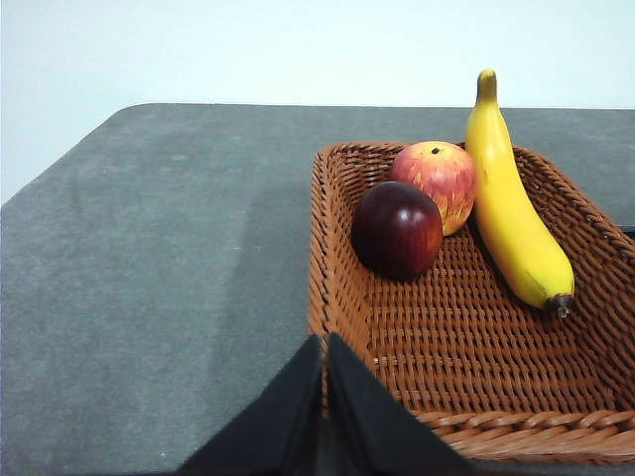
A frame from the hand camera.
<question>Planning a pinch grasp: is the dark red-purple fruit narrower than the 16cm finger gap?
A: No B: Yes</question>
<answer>B</answer>
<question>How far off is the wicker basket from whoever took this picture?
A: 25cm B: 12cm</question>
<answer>A</answer>
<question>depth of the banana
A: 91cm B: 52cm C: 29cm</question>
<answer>C</answer>
